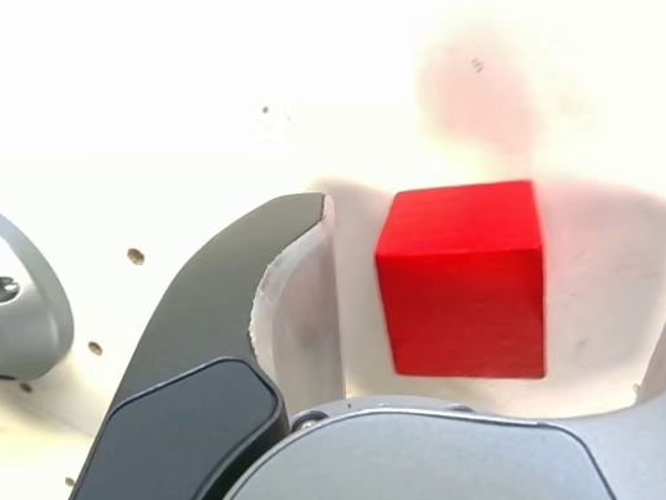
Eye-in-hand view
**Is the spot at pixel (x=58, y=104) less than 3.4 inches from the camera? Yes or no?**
No

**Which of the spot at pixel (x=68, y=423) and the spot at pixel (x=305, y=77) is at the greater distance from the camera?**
The spot at pixel (x=68, y=423)

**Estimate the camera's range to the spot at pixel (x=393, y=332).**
5.4 inches

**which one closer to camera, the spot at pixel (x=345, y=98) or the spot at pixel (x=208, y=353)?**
The spot at pixel (x=208, y=353)

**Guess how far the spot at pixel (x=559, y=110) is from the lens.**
5.4 inches

